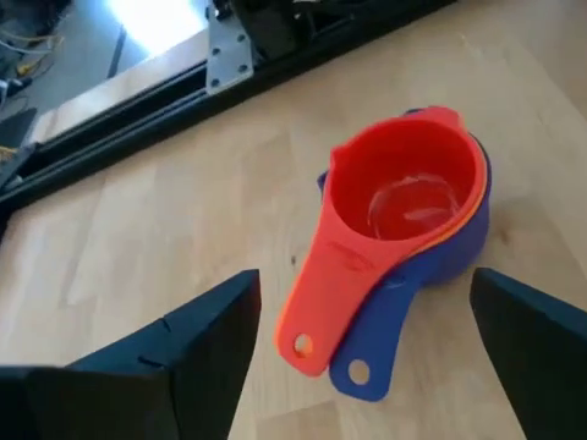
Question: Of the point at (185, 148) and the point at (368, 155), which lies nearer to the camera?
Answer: The point at (368, 155)

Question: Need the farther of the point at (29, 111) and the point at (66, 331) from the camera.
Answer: The point at (29, 111)

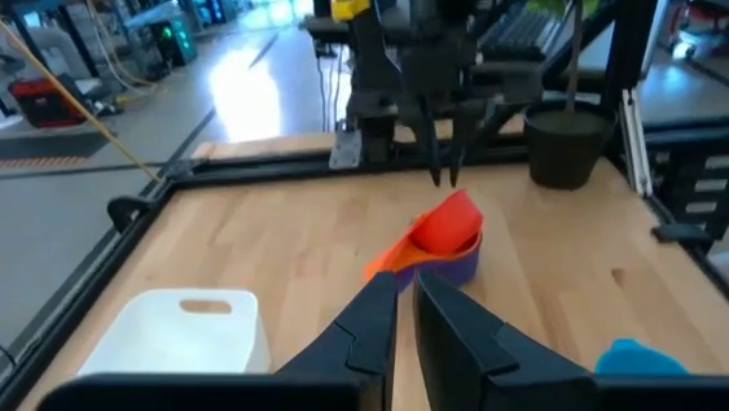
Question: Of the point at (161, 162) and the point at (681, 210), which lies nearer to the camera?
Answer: The point at (681, 210)

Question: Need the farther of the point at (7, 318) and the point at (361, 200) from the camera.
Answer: The point at (7, 318)

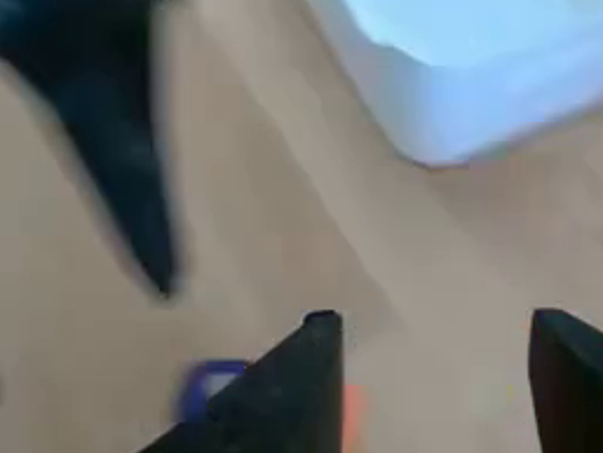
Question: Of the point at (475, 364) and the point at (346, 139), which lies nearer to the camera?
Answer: The point at (475, 364)

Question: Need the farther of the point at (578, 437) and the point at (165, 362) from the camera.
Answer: The point at (165, 362)

